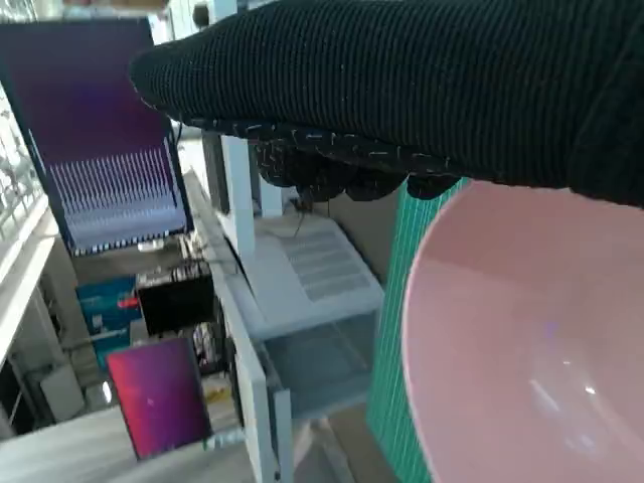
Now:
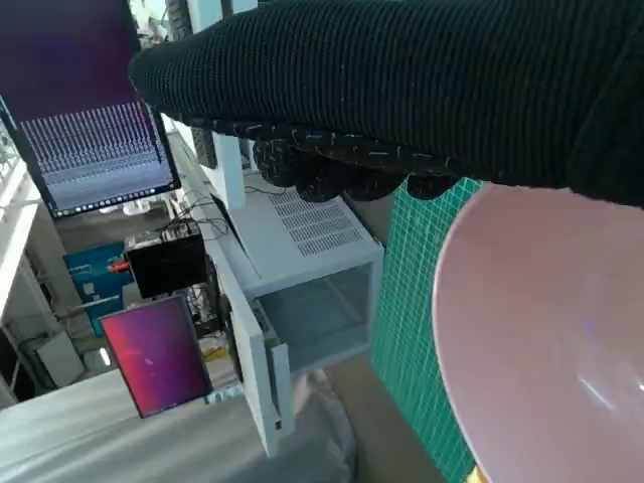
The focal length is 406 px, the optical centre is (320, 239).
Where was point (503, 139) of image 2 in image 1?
on the gripper
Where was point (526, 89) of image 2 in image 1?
on the gripper
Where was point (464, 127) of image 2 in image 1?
on the gripper
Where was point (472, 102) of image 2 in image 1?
on the gripper
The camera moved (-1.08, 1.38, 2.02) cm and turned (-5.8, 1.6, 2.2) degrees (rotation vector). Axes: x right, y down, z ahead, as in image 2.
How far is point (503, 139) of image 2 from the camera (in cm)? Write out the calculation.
Match in image 1: it moves with the camera, so can't triangulate
Estimated depth: about 5.8 cm
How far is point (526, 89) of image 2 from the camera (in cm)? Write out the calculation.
Match in image 1: it moves with the camera, so can't triangulate
Estimated depth: about 5.3 cm
